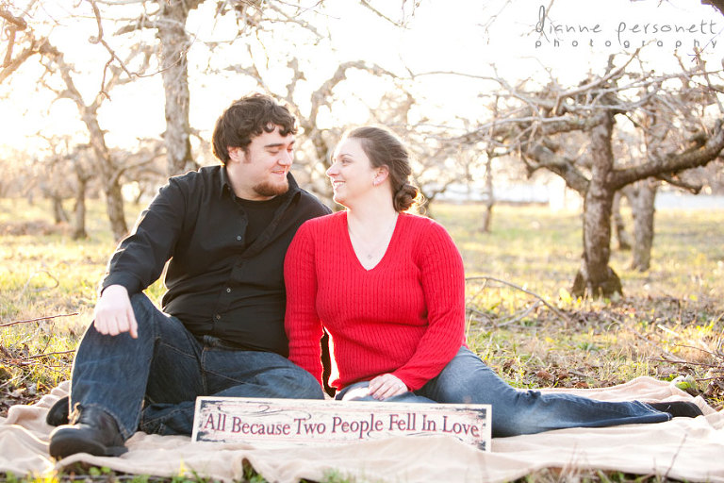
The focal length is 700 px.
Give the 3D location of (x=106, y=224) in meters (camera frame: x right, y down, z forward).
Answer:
(-9.63, -0.66, 26.31)

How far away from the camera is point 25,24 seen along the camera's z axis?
4246mm

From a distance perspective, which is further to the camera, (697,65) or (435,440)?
(697,65)

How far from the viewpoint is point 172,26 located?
616 centimetres

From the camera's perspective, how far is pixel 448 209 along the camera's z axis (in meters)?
37.2

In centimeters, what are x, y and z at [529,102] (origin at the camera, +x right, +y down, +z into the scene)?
(155, -129, 649)

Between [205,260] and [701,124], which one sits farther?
[701,124]

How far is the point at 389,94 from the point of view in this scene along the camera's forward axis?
26.5 ft

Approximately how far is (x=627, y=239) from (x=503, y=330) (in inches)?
558

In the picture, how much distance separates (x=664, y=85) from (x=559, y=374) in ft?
12.3

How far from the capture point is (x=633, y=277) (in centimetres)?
1194

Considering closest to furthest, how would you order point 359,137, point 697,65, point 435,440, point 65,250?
1. point 435,440
2. point 359,137
3. point 697,65
4. point 65,250

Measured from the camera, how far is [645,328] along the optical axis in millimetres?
6227

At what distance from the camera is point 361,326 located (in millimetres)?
3430

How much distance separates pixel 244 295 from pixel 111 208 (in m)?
11.2

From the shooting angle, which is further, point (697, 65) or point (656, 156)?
point (656, 156)

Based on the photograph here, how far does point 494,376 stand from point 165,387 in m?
1.60

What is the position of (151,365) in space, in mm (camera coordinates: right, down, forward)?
(-1013, 596, 3361)

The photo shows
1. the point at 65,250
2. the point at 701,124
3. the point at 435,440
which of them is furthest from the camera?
the point at 65,250

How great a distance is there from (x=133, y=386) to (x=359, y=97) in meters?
5.72

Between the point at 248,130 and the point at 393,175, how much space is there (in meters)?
0.79

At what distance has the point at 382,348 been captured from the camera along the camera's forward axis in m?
3.39

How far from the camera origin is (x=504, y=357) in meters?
5.08
